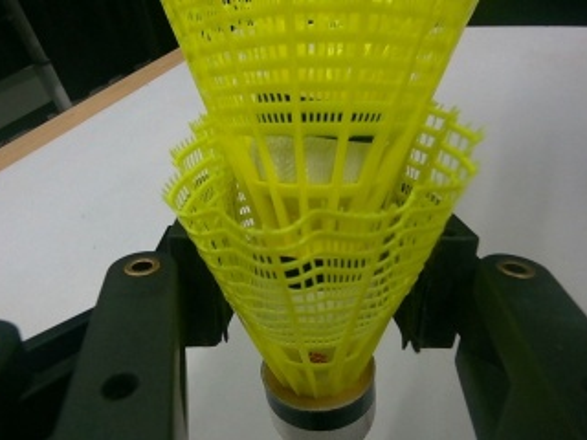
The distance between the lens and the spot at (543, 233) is 21 cm.
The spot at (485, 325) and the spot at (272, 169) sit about 5 cm from each other.
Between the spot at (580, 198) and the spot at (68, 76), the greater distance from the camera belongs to the spot at (68, 76).
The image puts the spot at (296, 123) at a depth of 6 cm.
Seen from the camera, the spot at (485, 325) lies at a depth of 8 cm.
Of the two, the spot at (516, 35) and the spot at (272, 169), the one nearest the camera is the spot at (272, 169).
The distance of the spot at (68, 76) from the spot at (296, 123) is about 198 cm.
